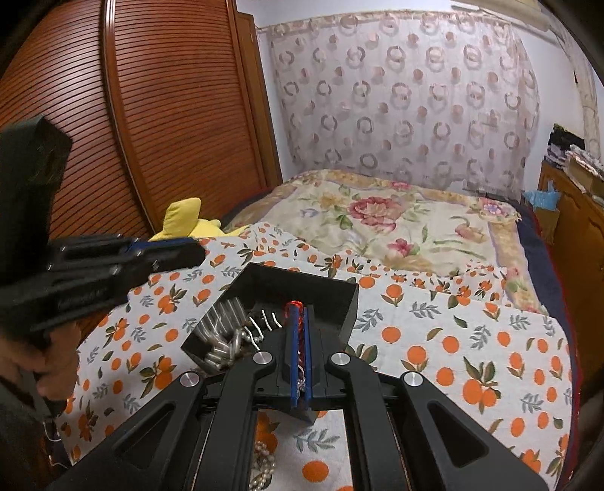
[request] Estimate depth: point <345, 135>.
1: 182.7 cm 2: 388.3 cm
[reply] 1: 182.7 cm
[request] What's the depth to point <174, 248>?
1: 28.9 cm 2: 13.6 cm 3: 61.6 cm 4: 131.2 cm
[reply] 2: 13.6 cm
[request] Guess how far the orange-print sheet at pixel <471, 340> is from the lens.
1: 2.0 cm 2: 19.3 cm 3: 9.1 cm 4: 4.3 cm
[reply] 2: 19.3 cm
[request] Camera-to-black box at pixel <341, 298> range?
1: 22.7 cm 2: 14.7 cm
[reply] 1: 22.7 cm
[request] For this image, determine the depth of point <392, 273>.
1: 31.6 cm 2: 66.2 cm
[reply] 2: 66.2 cm
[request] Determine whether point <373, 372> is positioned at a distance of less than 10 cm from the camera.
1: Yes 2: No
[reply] 1: Yes
